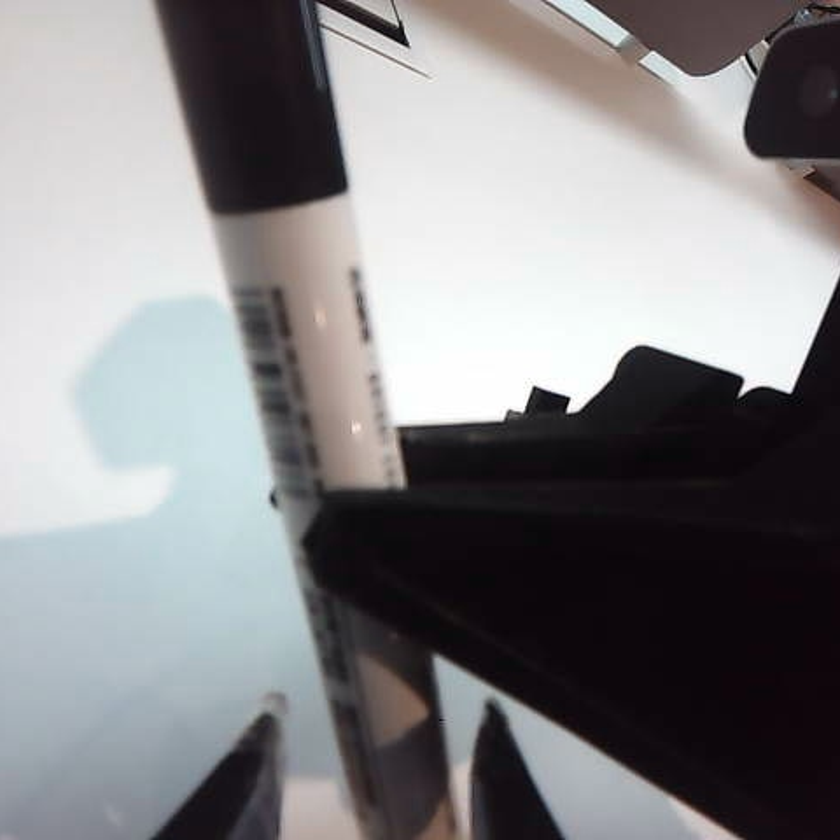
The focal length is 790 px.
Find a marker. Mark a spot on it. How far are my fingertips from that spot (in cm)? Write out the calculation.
Where the fingertips would meet: at (376, 740), depth ≈ 9.5 cm
Marker: at (247, 56), depth ≈ 6.5 cm
Forward = object depth − fingertip depth = 6.5 − 9.5 = -3.0 cm
Right of the fingertips ≈ -0.8 cm
Down from the fingertips ≈ -6.8 cm
Total distance = √(forward² + right² + down²) = √((-3.0)² + (-0.8)² + (-6.8)²) = 7.5 cm
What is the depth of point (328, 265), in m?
0.073
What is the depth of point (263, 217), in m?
0.070
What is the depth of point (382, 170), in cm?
35.6
